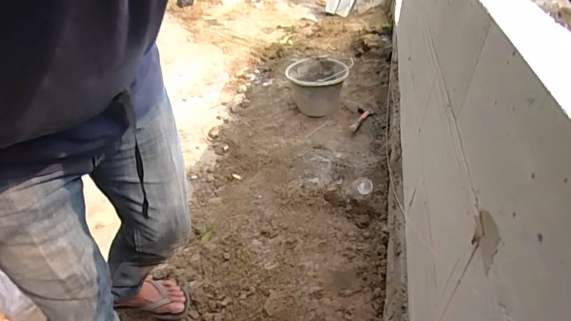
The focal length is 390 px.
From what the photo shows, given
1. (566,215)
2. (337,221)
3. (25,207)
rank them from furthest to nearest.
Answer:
(337,221) → (25,207) → (566,215)

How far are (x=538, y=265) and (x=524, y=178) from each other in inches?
3.76

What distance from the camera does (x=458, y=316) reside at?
53.5 cm

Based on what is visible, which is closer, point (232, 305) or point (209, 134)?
point (232, 305)

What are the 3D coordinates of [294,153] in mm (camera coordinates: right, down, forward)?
(36, -27, 1577)

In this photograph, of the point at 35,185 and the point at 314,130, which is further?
the point at 314,130

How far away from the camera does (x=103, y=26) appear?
0.311 metres

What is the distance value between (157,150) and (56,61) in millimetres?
401

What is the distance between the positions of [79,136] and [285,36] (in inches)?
91.81

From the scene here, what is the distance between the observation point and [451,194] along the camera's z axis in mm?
670

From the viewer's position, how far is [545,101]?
1.323 feet

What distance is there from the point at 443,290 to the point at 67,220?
608mm

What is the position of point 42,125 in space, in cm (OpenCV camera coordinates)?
(-24.7, -3.5, 40.0)

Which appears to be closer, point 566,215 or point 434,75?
point 566,215

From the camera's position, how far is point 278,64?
7.829 ft

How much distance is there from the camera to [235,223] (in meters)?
1.394

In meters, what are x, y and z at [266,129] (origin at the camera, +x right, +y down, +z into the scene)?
(-0.088, -0.140, 1.777)

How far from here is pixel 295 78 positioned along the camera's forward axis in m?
1.767

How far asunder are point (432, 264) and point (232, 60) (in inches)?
80.49

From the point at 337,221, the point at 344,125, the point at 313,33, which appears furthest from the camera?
the point at 313,33

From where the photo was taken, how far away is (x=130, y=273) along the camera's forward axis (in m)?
0.980

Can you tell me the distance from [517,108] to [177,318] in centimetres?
106.3

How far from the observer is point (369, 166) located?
4.796 feet
